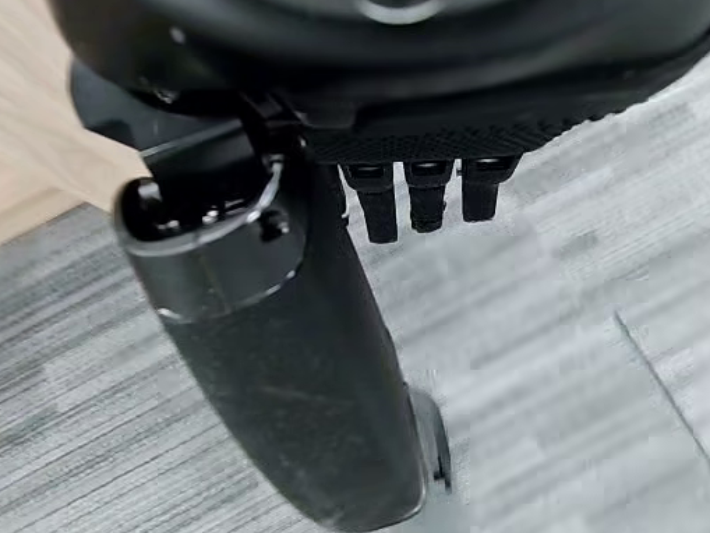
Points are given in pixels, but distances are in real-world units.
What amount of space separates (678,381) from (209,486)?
565 millimetres

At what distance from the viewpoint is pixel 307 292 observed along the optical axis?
0.247 feet

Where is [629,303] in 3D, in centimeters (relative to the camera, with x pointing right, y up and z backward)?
(33.4, -4.5, -48.9)

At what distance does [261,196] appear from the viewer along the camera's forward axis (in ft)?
0.22

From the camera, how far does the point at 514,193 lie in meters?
0.53

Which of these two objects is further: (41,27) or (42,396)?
(42,396)

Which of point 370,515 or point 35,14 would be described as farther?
point 35,14

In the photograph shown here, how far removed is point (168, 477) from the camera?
1.690 ft

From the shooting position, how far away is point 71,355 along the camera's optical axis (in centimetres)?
55.5

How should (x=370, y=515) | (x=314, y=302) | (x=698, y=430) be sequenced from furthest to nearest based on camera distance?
1. (x=698, y=430)
2. (x=370, y=515)
3. (x=314, y=302)

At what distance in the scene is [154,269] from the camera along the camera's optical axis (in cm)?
6.6

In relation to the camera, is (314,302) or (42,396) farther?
(42,396)

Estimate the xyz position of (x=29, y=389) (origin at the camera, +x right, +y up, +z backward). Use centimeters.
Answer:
(-41.2, -15.8, -55.5)

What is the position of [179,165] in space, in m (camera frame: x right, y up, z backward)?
(-0.025, 0.015, -0.062)

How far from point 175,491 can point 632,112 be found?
75.8 cm

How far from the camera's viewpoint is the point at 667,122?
0.54m

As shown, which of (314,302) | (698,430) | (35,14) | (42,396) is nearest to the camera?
(314,302)

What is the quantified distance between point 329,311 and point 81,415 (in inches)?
23.53

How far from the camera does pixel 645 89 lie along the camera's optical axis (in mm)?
60

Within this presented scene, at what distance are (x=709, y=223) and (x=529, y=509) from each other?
1.357ft

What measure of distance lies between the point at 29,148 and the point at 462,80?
1.623 feet

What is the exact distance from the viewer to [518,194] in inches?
20.99

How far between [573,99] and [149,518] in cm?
62.1
